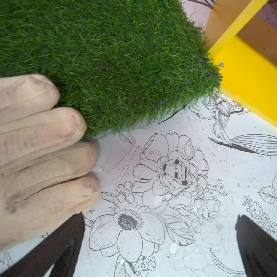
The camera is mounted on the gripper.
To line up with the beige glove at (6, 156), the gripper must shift left.
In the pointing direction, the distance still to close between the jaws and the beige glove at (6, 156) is 2.0 inches.
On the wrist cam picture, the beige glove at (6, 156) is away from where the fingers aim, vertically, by 0.5 inches up.
